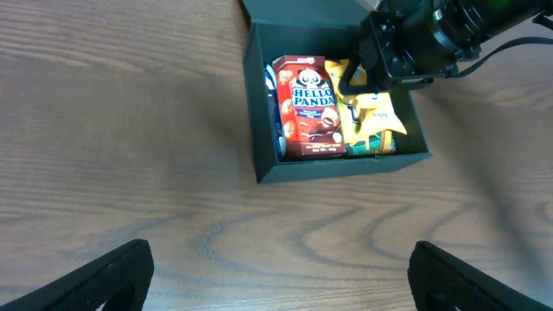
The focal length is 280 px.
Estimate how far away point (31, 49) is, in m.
0.33
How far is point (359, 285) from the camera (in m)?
0.34
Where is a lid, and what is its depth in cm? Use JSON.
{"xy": [296, 12], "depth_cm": 36.9}
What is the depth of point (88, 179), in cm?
30.4
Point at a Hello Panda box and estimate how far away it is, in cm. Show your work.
Pixel: (309, 117)
Opposite edges: (280, 111), (336, 102)
Size in pixels = sqrt((336 - 280)**2 + (111 - 102)**2) = 57 px
Actual size ~ 7.4 cm
Distance from the camera = focal length * actual size / size in pixels = 280 * 7.4 / 57 = 36.4 cm
